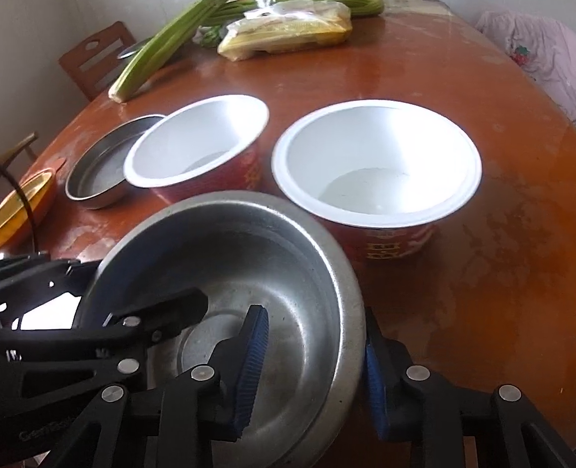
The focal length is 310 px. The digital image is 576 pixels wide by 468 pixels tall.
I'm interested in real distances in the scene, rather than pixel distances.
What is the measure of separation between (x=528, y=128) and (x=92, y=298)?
1.241ft

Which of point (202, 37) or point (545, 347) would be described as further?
point (202, 37)

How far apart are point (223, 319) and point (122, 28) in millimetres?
1518

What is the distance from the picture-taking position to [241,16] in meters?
0.524

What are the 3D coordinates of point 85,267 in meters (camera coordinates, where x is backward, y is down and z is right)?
(-0.142, 0.018, -0.111)

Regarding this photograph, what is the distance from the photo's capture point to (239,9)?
1.676ft

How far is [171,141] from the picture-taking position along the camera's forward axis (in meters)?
0.235

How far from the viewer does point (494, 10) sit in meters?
0.779

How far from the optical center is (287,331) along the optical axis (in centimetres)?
14.3

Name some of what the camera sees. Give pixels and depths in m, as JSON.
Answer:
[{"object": "table", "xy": [542, 292], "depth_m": 0.131}]

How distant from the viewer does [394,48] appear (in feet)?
1.266

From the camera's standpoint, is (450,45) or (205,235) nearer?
(205,235)

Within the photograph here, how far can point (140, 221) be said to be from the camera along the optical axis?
0.236 m

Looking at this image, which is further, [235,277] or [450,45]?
[450,45]

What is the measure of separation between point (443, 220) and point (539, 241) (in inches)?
2.78

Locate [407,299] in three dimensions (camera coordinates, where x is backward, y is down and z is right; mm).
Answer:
(-152, 35, 63)

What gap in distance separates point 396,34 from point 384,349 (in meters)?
0.545

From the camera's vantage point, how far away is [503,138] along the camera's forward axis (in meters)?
0.218
